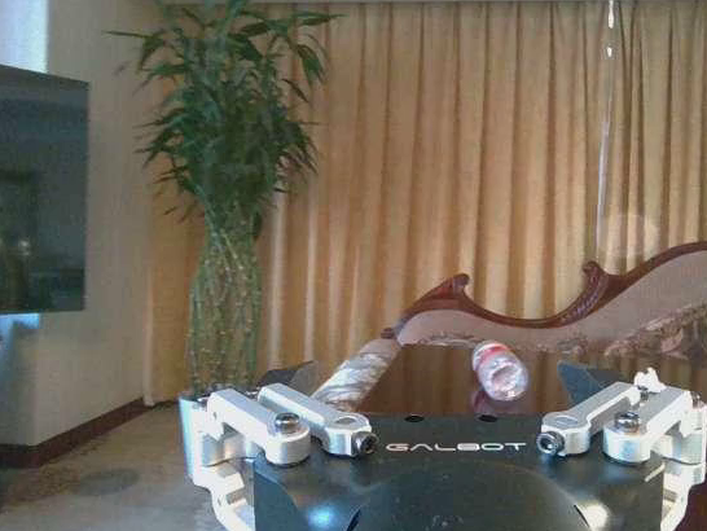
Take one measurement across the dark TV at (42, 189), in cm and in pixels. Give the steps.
True span ≈ 93.2 cm
Edge pixels: (42, 74), (42, 311)
Span in pixels = 311 − 74 = 237 px
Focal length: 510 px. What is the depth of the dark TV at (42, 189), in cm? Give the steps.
Depth = focal length × true span ÷ span in pixels = 510 × 93.2 ÷ 237 = 200.6 cm
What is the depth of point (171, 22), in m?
2.147
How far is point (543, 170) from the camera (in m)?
2.719
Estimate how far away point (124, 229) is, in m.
2.685
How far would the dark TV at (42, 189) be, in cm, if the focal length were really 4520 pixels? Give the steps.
Depth = focal length × true span ÷ span in pixels = 4520 × 93.2 ÷ 237 = 1777.5 cm
